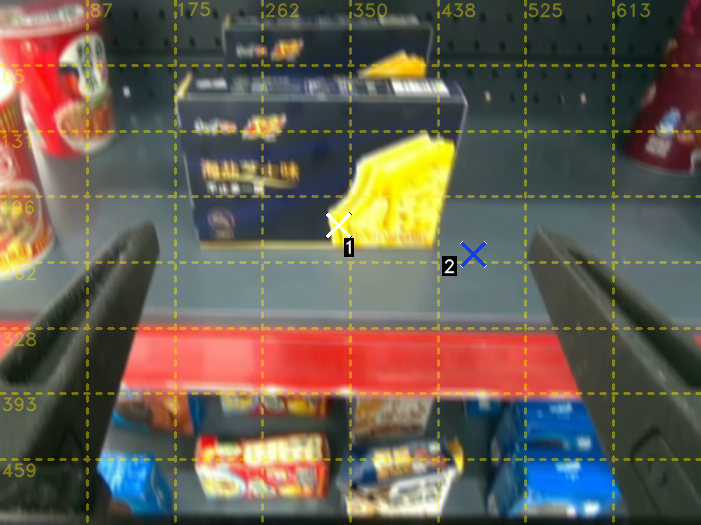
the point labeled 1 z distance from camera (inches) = 12.1
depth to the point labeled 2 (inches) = 12.6
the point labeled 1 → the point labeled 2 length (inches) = 3.6
